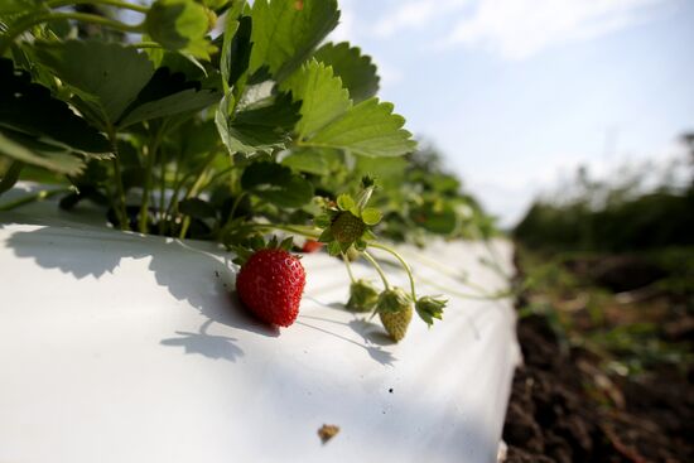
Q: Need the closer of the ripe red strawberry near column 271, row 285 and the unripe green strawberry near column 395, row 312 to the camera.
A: The closer one is the ripe red strawberry.
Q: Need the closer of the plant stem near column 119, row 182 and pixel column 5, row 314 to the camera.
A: The closer one is pixel column 5, row 314.
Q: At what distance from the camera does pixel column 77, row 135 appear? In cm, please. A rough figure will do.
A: Looks like 19 cm.
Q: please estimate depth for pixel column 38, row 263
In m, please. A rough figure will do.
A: 0.18 m.
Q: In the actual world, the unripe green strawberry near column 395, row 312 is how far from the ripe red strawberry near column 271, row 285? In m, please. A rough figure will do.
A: Just about 0.07 m.
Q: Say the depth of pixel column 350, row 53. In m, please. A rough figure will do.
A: Close to 0.27 m.
